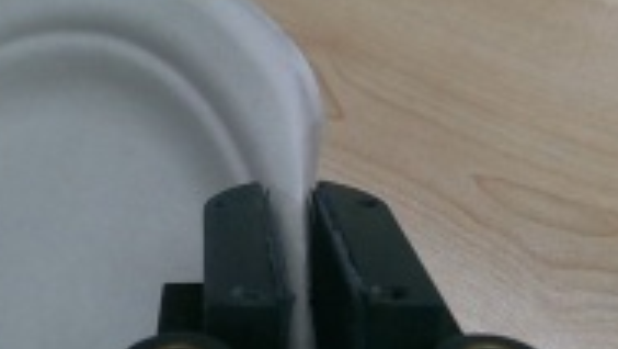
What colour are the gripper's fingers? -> The gripper's fingers are black.
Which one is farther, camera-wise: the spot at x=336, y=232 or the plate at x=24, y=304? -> the plate at x=24, y=304
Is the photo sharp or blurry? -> Somewhat blurry, with low detail
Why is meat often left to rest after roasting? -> So it keeps more of its juices
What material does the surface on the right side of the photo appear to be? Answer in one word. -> Wood
